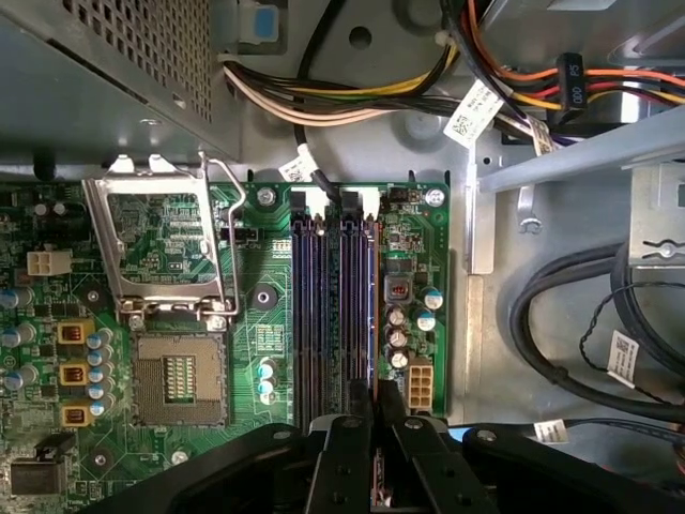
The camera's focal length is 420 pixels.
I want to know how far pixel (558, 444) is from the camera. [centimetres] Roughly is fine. 20
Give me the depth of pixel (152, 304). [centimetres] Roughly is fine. 18
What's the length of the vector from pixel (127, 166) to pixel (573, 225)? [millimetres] 192
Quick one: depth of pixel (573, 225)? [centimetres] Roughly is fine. 20
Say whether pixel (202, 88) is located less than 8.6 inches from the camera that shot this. Yep.
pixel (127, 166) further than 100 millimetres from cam Yep.
